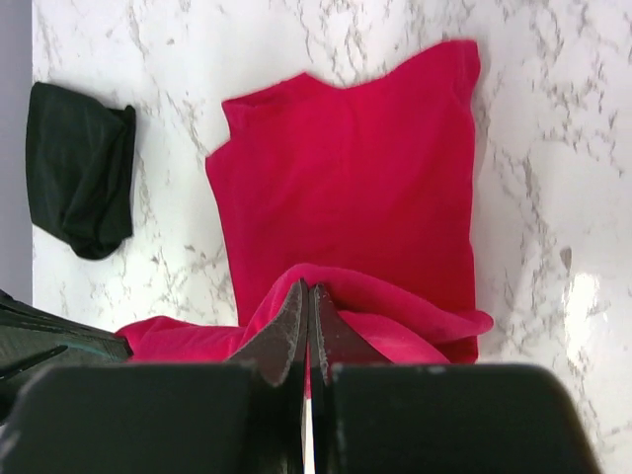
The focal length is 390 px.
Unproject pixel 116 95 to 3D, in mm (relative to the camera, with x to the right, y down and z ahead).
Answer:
(-245, -177, 473)

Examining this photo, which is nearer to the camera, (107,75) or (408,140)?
(408,140)

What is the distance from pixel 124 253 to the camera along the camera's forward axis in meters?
0.497

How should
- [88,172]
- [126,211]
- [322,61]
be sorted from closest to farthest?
1. [322,61]
2. [88,172]
3. [126,211]

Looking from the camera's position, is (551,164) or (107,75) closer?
(551,164)

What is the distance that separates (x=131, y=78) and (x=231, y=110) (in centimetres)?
17.1

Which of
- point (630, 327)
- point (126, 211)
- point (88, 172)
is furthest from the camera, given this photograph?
point (126, 211)

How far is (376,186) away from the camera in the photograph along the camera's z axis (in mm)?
316

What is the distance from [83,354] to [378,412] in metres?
0.260

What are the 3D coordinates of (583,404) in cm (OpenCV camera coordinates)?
(18.8, 11.6, 26.7)

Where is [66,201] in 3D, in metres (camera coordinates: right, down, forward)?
(-0.315, -0.046, 0.487)

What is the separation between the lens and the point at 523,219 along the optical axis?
0.897 feet

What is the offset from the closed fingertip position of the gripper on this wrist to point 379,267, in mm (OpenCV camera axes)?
(56, 3, 172)

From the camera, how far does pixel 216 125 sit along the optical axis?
0.401m

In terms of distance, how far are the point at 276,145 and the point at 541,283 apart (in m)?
0.244

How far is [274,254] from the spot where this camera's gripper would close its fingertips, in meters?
0.227

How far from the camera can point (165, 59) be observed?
1.400 ft

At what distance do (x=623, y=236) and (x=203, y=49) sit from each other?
0.400m

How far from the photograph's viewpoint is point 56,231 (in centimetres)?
52.9

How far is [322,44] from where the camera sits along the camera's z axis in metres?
0.334

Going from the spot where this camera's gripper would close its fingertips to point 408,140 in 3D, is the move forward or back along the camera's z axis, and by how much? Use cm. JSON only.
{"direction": "forward", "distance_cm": 14.9}

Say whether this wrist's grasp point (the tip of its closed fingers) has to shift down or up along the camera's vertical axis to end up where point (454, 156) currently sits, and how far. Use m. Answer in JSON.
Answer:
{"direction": "up", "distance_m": 0.081}

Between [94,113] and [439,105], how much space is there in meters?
0.398

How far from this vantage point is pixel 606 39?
0.791ft

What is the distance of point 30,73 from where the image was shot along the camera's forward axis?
58.8cm

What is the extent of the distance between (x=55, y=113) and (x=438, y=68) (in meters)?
0.482
